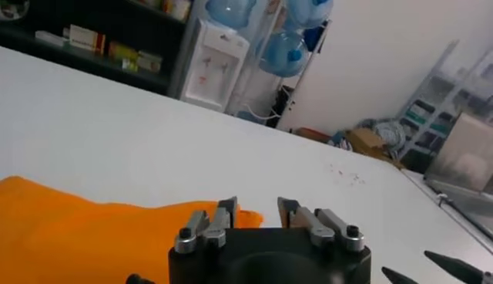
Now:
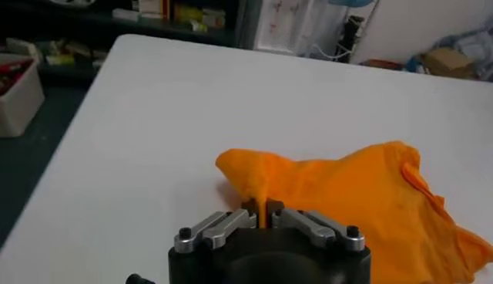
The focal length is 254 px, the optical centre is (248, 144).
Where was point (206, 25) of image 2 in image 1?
[138, 65]
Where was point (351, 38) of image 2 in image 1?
[282, 104]
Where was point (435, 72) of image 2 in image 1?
[356, 147]
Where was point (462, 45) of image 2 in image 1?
[379, 129]
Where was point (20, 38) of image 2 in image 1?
out of view
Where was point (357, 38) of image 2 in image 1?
[287, 105]
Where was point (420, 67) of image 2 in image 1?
[344, 141]
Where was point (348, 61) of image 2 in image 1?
[278, 124]
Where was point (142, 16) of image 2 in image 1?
[71, 44]
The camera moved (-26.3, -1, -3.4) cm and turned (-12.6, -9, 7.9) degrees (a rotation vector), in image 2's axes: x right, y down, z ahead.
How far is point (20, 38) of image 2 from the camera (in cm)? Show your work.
In image 1: out of view, so can't triangulate
Depth ≈ 148.8 cm
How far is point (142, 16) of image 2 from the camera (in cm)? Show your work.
In image 1: (71, 44)
Lens distortion: small
Without the rotation = (71, 44) rotated by (12.6, 9, -7.9) degrees = (95, 11)
Shift in x = 95 - 142 = -47 px
Pixels from centre = 95 - 248 = -153 px
Depth = (focal length * move right - pixels from centre * move ahead) / shift = (254 * (-26.3) - (-153) * (-3.4)) / (-47) = (-6680.2 - 520.2) / (-47) = -7200.4 / (-47) = 153.2 cm
